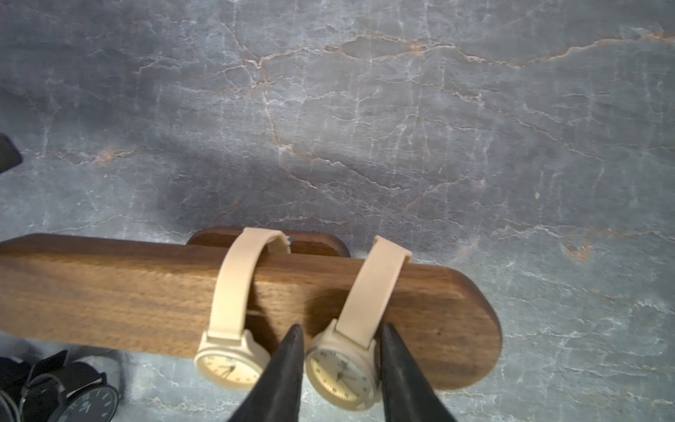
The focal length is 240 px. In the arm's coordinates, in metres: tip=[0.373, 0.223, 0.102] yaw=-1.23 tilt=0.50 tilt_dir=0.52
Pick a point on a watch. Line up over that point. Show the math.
Watch: pixel (341, 368)
Where the gripper would land: (340, 340)
Offset right in the picture ≈ 0.001 m
Offset up in the picture ≈ -0.007 m
Picture right, in the arm's axes = (cos(yaw), sin(yaw)) = (cos(-1.23), sin(-1.23)) = (0.334, -0.942)
Picture up, in the arm's axes = (-sin(yaw), cos(yaw)) = (0.942, 0.334)
Move = offset right * picture right + offset up * picture up = 0.001 * (0.334, -0.942) + (-0.007) * (0.942, 0.334) = (-0.006, -0.003) m
New position = tip + move = (0.373, 0.223) + (-0.006, -0.003) = (0.367, 0.220) m
Distance to move = sqrt((-0.006)^2 + (-0.003)^2) = 0.007 m
Lined up to begin with (within 0.02 m)? 0.007 < 0.02, so yes
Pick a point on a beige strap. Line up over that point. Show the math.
Beige strap: pixel (371, 291)
Where the gripper would land: (340, 340)
Offset right in the picture ≈ 0.012 m
Offset up in the picture ≈ 0.020 m
Picture right, in the arm's axes = (cos(yaw), sin(yaw)) = (cos(-1.23), sin(-1.23)) = (0.334, -0.942)
Picture up, in the arm's axes = (-sin(yaw), cos(yaw)) = (0.942, 0.334)
Move = offset right * picture right + offset up * picture up = 0.012 * (0.334, -0.942) + 0.020 * (0.942, 0.334) = (0.023, -0.005) m
New position = tip + move = (0.373, 0.223) + (0.023, -0.005) = (0.396, 0.218) m
Distance to move = sqrt(0.023^2 + (-0.005)^2) = 0.024 m
Lined up to begin with (within 0.02 m)? 0.024 >= 0.02, so no
